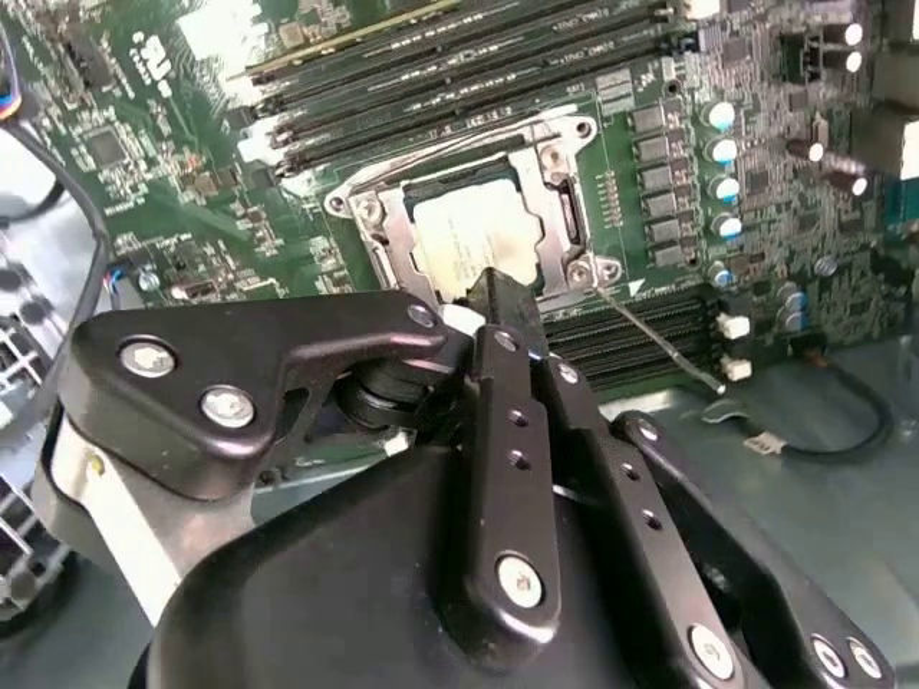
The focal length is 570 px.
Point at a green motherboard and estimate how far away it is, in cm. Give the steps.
Pixel: (263, 147)
Endpoints: (95, 196), (886, 196)
Apparent size = 886 - 95 = 791 px
Actual size ~ 29.9 cm
Distance from the camera = focal length * actual size / apparent size = 570 * 29.9 / 791 = 21.5 cm
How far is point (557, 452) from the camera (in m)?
0.106
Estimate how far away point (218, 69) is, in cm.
19.4
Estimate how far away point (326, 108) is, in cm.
19.6
